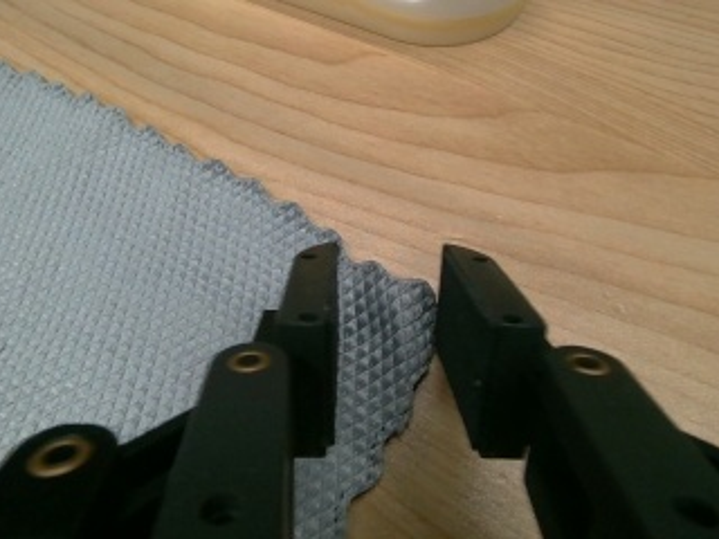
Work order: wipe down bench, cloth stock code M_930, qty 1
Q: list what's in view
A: A grey-blue textured cloth, a wood-grain surface, black gripper fingers and part of a pale rounded object at the top edge.
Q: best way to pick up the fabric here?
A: Pinch a corner and lift slowly.
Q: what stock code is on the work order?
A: M_930
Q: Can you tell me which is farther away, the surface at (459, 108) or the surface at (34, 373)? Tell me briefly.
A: The surface at (459, 108) lies farther out.
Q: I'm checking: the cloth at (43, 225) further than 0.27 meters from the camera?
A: Nope.
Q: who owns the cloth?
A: Can't tell who owns it from a photo.
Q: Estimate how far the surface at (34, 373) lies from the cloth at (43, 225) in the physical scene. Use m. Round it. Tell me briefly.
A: About 0.05 meters, straight-line.
